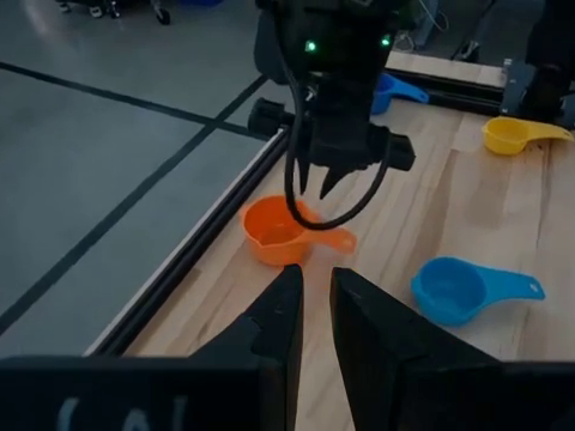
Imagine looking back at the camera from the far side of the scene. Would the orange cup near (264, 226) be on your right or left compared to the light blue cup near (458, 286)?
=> right
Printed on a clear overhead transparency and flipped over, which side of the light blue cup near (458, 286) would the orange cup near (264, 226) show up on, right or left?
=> right
